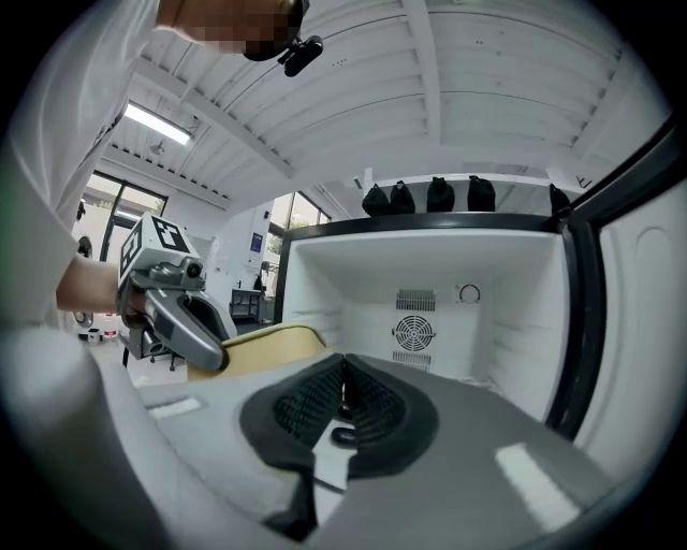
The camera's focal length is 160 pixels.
> Which object, pixel column 234, row 146 or the container at column 267, row 346, has more distance to the camera?
pixel column 234, row 146
> Can you tell me which is farther away, pixel column 436, row 135 or pixel column 402, row 221?
pixel column 436, row 135
> Does the camera see pixel column 362, row 326 from a shorter distance than pixel column 227, row 234?
yes
> Say whether pixel column 206, row 234 is located less than 4 metres from the camera that shot this.
yes
> Determine the distance from pixel column 436, row 135 to the container at column 267, row 346. Use m.
2.11 metres
> If I'm looking through this camera, how far away is pixel column 355, row 156 (m)?
1.77 metres
> I want to know how far pixel column 362, row 326 is from pixel column 355, row 156. Use m.
2.11 metres
